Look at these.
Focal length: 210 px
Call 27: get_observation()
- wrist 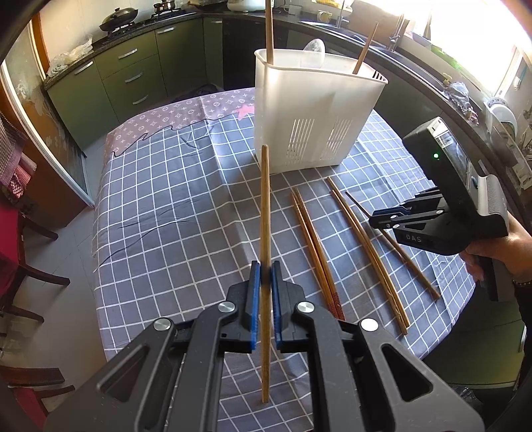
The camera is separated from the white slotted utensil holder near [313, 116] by 19.5 centimetres.
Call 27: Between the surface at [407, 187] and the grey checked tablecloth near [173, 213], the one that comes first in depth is the grey checked tablecloth near [173, 213].
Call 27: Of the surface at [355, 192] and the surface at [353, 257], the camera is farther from the surface at [355, 192].
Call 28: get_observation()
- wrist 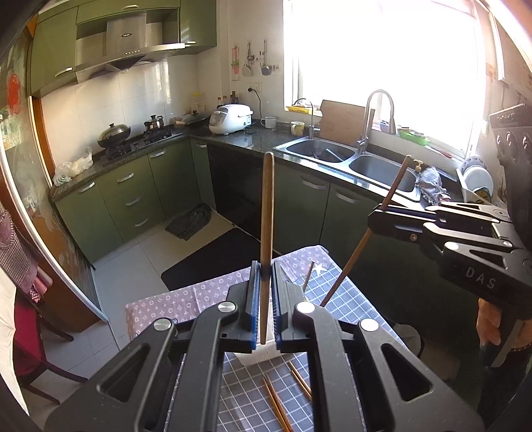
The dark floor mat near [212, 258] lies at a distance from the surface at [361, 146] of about 129.0 centimetres.
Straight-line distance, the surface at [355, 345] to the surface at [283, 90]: 168.5 centimetres.
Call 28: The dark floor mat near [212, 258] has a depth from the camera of 150.4 centimetres.
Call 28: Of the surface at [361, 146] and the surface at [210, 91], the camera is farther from the surface at [210, 91].
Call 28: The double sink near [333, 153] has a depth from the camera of 106.9 centimetres.
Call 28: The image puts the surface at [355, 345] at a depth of 6.4 centimetres.
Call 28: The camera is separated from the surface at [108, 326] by 96.9 centimetres.
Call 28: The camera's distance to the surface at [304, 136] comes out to 132.4 centimetres.
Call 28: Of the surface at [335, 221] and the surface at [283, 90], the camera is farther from the surface at [283, 90].
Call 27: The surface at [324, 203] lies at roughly 26.6 centimetres from the camera.
